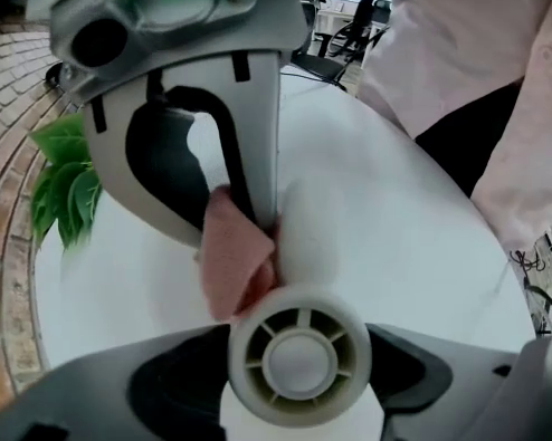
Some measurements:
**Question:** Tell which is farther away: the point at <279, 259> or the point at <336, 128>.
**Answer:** The point at <336, 128>.

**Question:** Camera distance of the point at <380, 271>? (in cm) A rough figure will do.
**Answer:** 10 cm.

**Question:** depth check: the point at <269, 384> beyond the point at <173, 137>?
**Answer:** No.

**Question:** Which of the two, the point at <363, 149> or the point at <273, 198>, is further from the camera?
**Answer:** The point at <363, 149>.

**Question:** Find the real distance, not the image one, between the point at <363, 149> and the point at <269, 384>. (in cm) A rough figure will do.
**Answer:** 21 cm.

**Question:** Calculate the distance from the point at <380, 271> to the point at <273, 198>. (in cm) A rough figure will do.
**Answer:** 9 cm.

